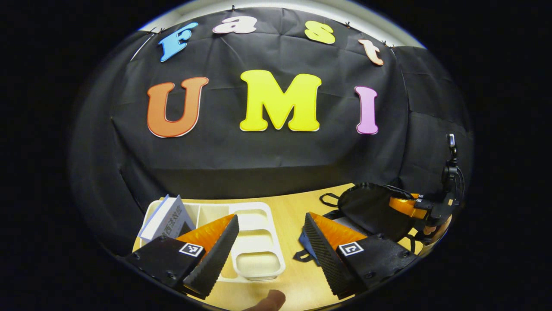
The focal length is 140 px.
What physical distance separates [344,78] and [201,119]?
2.260 feet

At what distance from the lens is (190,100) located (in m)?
0.42

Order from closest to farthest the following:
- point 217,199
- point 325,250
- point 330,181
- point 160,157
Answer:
point 325,250 < point 160,157 < point 217,199 < point 330,181

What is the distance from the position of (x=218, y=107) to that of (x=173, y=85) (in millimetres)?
255

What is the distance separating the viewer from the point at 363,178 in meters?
0.69

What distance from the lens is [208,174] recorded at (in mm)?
530

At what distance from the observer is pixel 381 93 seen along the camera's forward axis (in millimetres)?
483

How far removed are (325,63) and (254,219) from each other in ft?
2.45

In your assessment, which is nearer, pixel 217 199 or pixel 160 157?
pixel 160 157

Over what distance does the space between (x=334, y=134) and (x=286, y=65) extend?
0.42 m

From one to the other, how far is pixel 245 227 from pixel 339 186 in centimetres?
64.2

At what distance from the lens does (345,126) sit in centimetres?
58.5

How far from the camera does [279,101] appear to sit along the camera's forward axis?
50.4 cm

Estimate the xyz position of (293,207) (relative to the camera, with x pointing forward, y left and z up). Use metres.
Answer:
(0.559, -0.083, -0.248)

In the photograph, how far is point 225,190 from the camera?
1.900 feet

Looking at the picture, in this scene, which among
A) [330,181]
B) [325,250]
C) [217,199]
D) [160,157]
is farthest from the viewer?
[330,181]

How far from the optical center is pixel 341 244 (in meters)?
0.07

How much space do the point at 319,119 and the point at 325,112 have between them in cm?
5.0

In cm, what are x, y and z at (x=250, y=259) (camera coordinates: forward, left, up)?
(19.6, 4.9, -23.3)

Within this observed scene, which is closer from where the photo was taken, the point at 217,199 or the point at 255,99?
the point at 255,99

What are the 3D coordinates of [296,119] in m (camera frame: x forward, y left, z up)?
(0.543, -0.087, 0.181)

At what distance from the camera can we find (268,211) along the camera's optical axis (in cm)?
30.2
